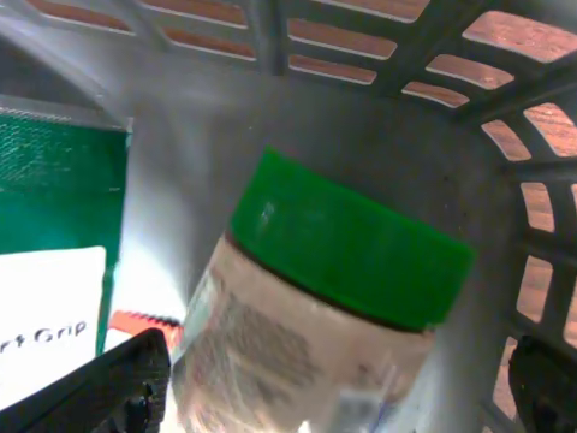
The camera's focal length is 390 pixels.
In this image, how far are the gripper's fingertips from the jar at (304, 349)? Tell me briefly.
roughly 12 mm

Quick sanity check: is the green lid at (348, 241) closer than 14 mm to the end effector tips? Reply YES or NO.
NO

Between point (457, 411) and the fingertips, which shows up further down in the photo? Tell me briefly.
Point (457, 411) is further down in the photo.

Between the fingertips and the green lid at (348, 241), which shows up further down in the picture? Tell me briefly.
The fingertips are further down in the picture.

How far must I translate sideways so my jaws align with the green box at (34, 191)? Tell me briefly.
92 mm left.

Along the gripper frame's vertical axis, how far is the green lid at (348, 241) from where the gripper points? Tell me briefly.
The gripper should go 29 mm up.

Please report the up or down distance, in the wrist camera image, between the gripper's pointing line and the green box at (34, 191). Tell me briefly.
A correction of 28 mm up.

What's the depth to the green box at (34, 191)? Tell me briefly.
The green box at (34, 191) sits about 117 mm away.

